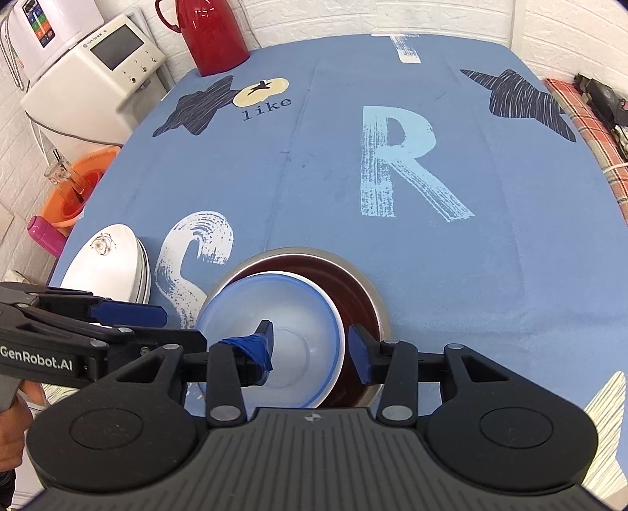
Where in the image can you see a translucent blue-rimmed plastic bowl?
(298, 307)

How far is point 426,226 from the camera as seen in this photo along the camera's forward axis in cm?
26.8

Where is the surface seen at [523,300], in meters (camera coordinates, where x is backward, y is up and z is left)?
(-0.211, -0.039, -0.186)

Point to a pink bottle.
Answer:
(42, 233)

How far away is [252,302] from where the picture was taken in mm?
201

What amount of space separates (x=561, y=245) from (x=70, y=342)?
14.95 inches

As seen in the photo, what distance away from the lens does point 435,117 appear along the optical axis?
1.135ft

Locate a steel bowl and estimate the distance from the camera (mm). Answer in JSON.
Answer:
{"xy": [369, 298], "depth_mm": 199}

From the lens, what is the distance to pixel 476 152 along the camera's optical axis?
0.302m

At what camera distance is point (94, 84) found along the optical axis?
18.68 inches

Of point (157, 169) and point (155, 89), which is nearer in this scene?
point (157, 169)

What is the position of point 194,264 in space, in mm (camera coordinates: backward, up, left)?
(-302, -8, 130)

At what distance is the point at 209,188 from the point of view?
0.359 meters

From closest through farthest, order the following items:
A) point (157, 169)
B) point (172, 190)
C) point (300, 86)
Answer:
point (172, 190) → point (157, 169) → point (300, 86)

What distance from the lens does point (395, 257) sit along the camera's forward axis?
259 millimetres

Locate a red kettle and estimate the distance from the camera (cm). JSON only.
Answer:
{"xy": [212, 35], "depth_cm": 50.9}

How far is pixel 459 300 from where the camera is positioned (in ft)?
0.743

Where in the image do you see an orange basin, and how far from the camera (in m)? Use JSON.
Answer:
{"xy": [98, 161], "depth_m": 0.702}

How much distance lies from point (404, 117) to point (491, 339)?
30.0 centimetres

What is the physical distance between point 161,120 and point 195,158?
235 mm

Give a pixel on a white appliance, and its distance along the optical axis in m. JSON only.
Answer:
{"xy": [98, 74], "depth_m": 0.454}

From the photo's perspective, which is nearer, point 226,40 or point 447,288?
point 447,288

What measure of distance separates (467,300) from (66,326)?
0.898 ft
